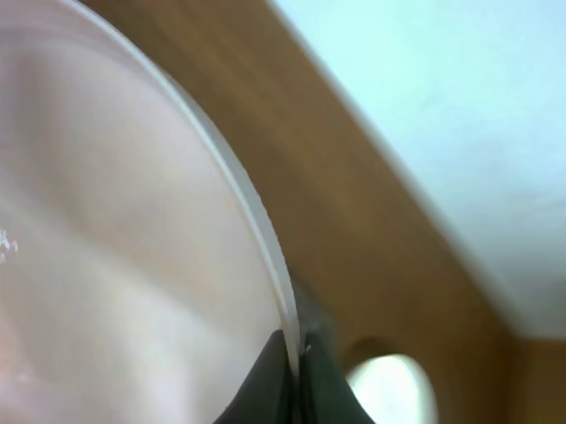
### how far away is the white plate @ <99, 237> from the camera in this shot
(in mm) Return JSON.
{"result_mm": 122}

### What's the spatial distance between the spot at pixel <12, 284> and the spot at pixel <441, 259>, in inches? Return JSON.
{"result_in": 24.0}

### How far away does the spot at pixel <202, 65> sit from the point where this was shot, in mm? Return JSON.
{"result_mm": 381}

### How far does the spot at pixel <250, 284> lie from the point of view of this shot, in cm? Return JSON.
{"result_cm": 10.3}

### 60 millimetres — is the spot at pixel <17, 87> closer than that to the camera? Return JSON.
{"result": false}

